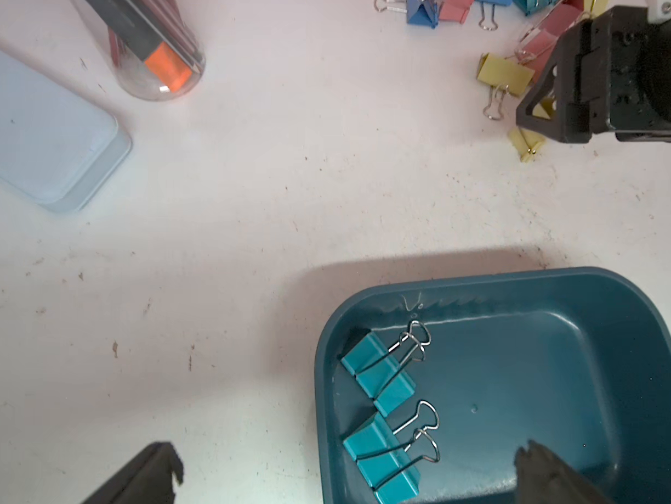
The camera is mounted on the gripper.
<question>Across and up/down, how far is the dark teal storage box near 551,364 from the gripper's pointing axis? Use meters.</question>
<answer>To line the gripper up with the dark teal storage box near 551,364 in its own frame, it should move 0.170 meters to the right and 0.120 meters down.</answer>
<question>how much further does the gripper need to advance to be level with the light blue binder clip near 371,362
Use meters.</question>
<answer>To be level with the light blue binder clip near 371,362, the gripper must still advance 0.146 meters.</answer>
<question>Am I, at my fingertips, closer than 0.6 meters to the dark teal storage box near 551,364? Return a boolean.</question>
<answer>True</answer>
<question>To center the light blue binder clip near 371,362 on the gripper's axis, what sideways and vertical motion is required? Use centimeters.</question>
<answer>The in-plane displacement from the gripper axis to the light blue binder clip near 371,362 amounts to 2.1 centimeters to the right and 9.8 centimeters down.</answer>
